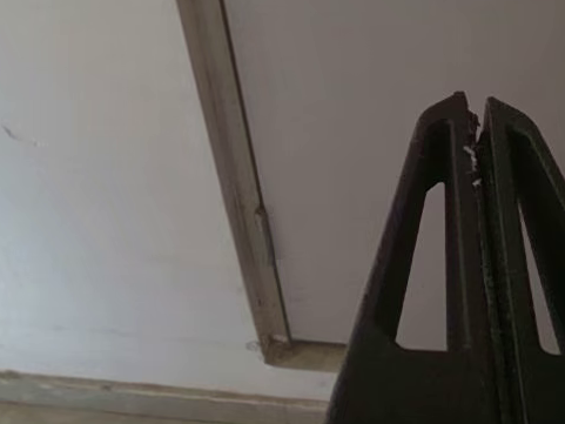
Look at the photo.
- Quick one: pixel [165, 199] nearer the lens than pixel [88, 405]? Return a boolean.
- true
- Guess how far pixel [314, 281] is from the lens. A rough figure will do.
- about 110 cm
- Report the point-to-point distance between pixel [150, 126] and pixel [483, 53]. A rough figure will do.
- about 38 cm
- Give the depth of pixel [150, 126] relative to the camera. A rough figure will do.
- about 91 cm
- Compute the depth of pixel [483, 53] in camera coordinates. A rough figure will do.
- about 77 cm
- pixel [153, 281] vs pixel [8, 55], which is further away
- pixel [153, 281]
